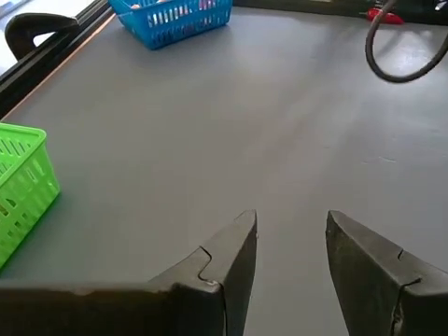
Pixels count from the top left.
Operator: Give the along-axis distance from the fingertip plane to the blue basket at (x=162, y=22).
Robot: About 31.3 centimeters.
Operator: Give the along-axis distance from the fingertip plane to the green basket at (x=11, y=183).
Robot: About 7.8 centimeters.
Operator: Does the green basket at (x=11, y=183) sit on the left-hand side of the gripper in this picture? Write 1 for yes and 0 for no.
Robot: 1
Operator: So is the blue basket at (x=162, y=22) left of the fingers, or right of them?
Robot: Left.
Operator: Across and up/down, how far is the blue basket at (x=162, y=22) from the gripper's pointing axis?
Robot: Left 13.8 centimeters; up 10.1 centimeters.
